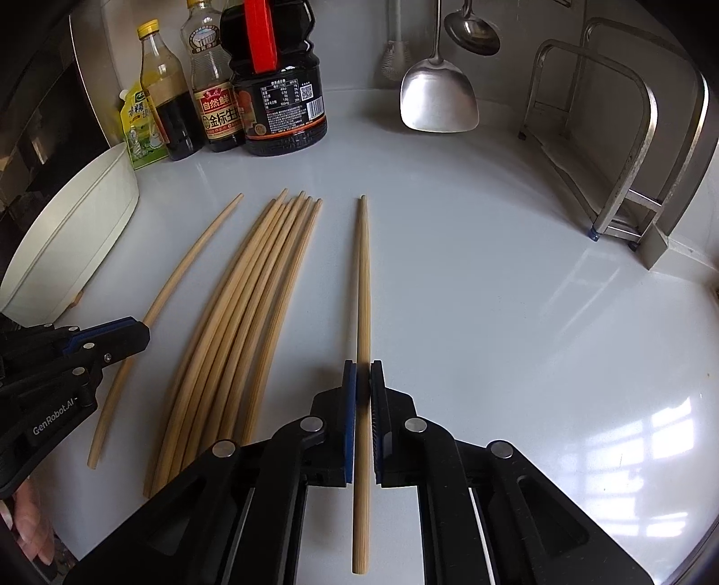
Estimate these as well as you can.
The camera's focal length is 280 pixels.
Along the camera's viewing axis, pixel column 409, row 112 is 26 cm out.
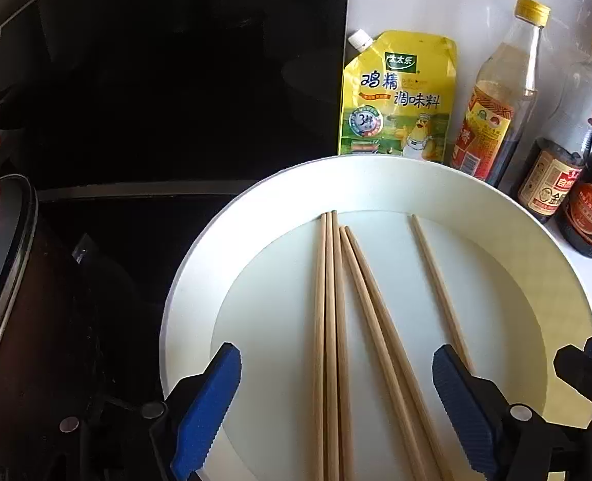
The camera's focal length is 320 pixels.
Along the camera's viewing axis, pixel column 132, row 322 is 22 cm out.
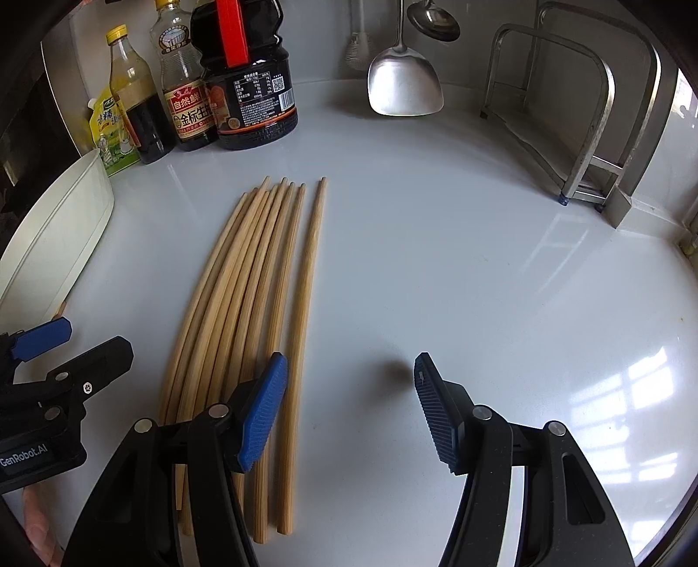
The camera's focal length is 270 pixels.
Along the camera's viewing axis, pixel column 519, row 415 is 11 cm out.
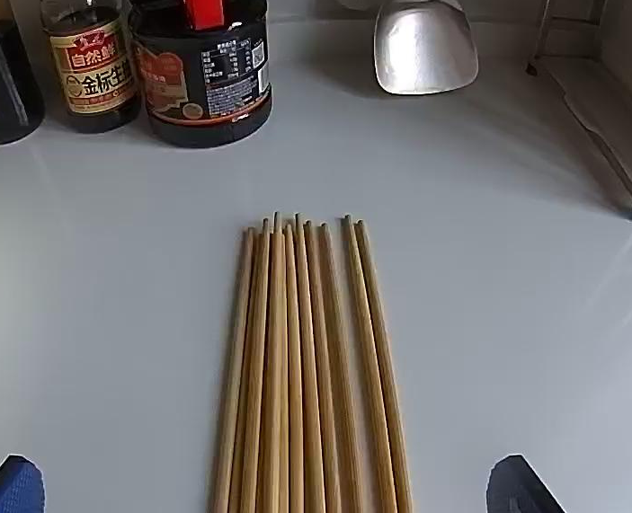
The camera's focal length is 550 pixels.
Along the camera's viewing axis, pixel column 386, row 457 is 26 cm out.
